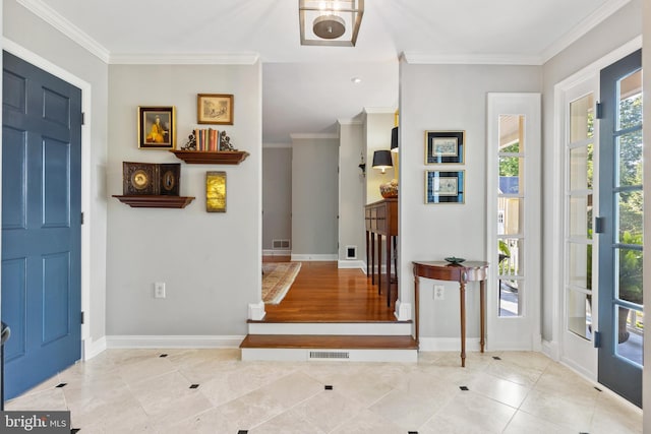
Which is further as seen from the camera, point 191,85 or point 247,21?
point 191,85

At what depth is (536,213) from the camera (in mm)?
2863

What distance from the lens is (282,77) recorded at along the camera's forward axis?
3664mm

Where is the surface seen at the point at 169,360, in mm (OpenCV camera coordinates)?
(-1275, 1171, 2674)

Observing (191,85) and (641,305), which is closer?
(641,305)

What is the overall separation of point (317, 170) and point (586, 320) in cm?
493

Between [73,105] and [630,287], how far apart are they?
4.18 m

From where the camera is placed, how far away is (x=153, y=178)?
282 cm

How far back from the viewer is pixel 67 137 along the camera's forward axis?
2494mm

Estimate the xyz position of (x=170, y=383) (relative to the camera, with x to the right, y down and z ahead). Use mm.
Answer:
(-1095, 1178, 2312)

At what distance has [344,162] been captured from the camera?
575 centimetres

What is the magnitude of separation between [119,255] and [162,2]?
2.06 m

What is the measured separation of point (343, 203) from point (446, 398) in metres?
3.92

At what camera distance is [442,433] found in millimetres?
1803

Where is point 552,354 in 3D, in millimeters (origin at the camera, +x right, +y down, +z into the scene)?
(1883, 1137, 2713)

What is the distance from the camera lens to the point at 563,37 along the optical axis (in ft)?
8.48

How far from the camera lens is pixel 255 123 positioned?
9.64ft

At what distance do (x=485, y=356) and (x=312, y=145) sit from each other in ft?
15.9

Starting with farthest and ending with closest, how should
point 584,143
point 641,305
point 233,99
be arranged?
point 233,99, point 584,143, point 641,305

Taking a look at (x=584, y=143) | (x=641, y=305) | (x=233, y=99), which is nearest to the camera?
(x=641, y=305)

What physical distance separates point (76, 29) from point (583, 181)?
4052 millimetres

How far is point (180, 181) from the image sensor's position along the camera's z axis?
2.92m
